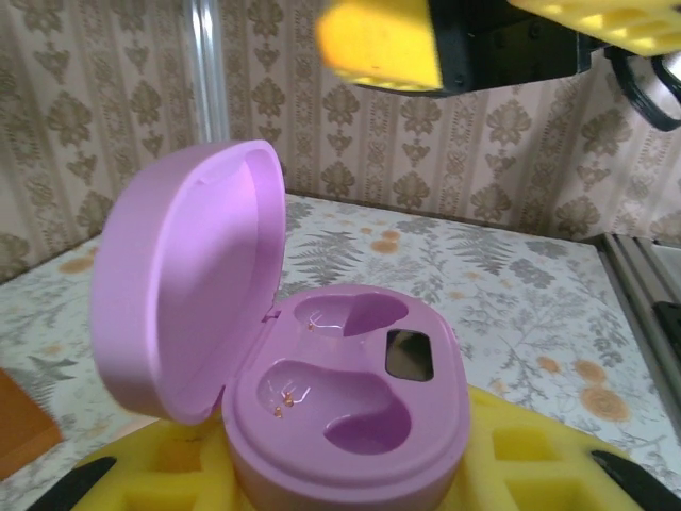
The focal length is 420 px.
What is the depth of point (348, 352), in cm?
7.3
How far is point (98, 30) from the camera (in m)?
0.560
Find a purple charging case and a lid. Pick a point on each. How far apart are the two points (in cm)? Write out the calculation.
Purple charging case: pixel (351, 394), depth ≈ 6.7 cm
Lid: pixel (186, 277), depth ≈ 7.0 cm
Difference across the image ≈ 3.4 cm
Depth difference = 7.0 − 6.7 = 0.3 cm
Straight-line distance = √(difference across the image² + depth difference²) = √(3.4² + 0.3²) = 3.4 cm
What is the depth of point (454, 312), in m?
0.475
